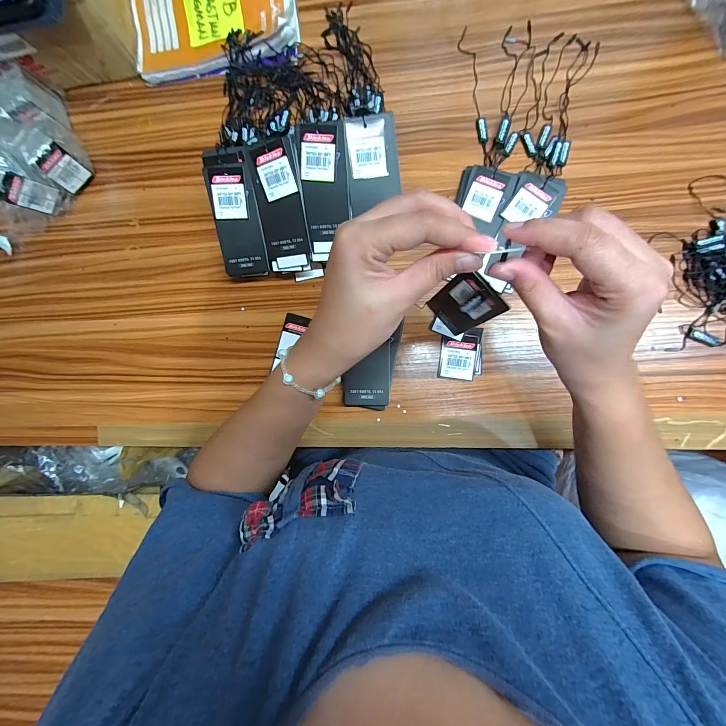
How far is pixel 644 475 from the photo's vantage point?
24.3cm

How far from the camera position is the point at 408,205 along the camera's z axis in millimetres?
181

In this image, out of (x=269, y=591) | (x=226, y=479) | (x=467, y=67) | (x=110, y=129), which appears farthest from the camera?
(x=110, y=129)

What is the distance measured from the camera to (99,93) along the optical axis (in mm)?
441

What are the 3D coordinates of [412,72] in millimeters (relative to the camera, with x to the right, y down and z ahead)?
(59, -347, 395)

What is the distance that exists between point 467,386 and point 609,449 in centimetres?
14.8

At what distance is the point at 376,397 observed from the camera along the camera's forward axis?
362 mm

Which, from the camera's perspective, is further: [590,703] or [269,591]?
[269,591]

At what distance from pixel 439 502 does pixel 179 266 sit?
0.41 metres

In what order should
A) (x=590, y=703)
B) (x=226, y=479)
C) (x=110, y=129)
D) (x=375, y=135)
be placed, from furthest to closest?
(x=110, y=129) > (x=375, y=135) > (x=226, y=479) > (x=590, y=703)

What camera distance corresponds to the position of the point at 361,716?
0.14m

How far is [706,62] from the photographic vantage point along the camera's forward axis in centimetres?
35.7

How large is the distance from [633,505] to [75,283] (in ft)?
2.11

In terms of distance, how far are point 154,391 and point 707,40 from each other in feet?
2.42

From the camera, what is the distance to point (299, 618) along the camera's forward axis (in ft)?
0.53

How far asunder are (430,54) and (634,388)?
43.3cm

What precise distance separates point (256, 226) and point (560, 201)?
0.32m

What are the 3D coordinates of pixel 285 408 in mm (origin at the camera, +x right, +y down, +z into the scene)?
(-56, 33, 241)

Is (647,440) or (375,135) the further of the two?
(375,135)

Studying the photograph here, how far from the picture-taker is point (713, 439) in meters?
0.34

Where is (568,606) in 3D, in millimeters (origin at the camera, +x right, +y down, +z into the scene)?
(108, 128, 174)

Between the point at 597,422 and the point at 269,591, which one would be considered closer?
the point at 269,591

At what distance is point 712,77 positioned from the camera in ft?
1.17
